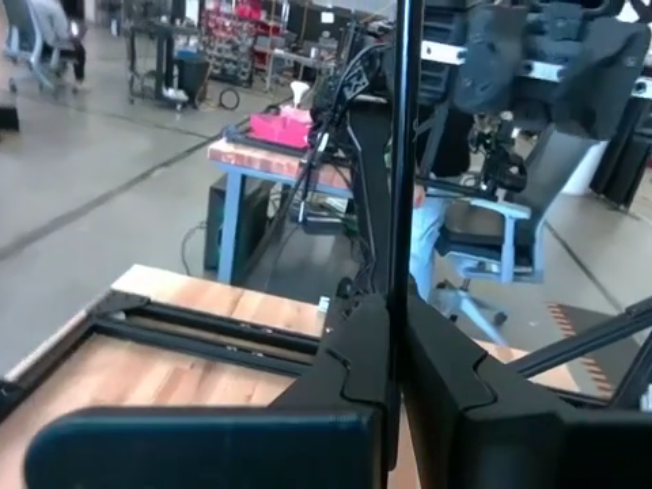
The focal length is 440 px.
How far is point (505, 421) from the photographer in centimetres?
4.8

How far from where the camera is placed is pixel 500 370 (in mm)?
67

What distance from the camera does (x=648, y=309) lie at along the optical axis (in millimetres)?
498

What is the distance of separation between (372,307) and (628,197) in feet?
18.37

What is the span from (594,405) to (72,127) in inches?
188.12

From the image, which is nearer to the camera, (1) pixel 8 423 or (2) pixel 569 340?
(1) pixel 8 423

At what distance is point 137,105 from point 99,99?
0.41m

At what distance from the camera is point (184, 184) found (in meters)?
3.55

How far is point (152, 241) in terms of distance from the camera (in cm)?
263.7

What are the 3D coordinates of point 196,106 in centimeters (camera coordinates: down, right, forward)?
(-173.4, -162.2, 564.0)

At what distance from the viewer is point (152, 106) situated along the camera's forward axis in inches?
211.73

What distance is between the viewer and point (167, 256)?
8.231 ft

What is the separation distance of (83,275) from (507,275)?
2032 millimetres

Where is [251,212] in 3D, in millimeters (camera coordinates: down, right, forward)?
(-147, -338, 2058)

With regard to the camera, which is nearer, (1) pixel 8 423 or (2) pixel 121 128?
(1) pixel 8 423

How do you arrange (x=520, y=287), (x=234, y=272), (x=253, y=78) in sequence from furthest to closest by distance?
(x=253, y=78)
(x=520, y=287)
(x=234, y=272)

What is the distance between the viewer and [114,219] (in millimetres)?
2798

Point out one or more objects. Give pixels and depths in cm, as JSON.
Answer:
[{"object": "thin paintbrush", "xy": [401, 162], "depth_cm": 9.2}]
